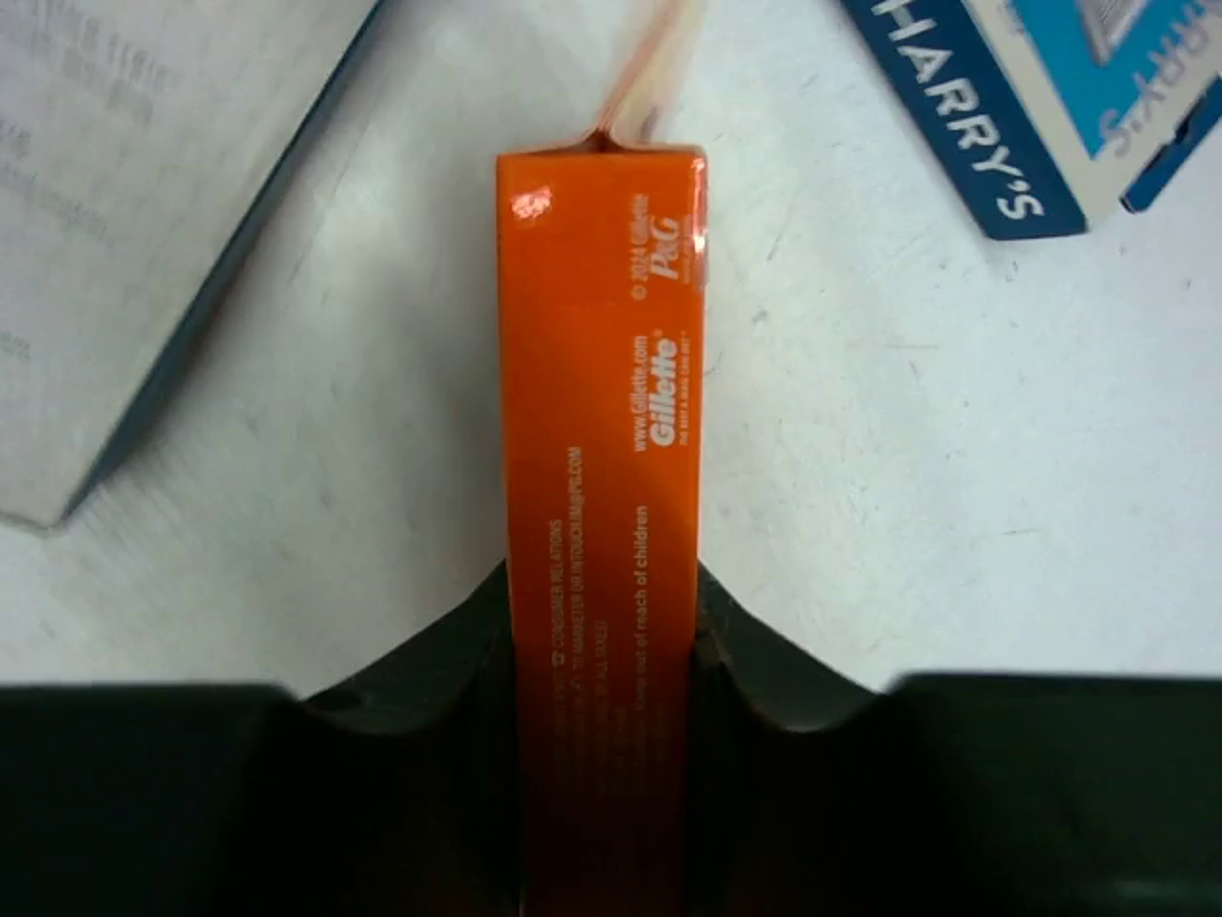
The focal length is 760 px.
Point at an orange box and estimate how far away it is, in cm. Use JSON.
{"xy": [600, 220], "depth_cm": 8.6}
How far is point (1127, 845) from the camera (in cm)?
2.9
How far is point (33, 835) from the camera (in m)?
0.030
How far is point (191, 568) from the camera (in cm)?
16.5
